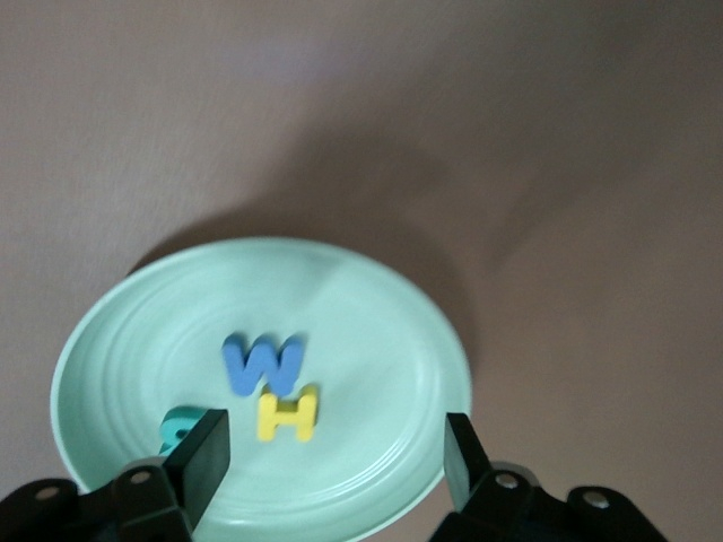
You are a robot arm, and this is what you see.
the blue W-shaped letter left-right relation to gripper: left
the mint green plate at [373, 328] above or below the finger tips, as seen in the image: above
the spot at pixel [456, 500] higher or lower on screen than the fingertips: lower
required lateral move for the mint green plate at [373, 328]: right
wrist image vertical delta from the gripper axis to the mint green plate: up: 30mm
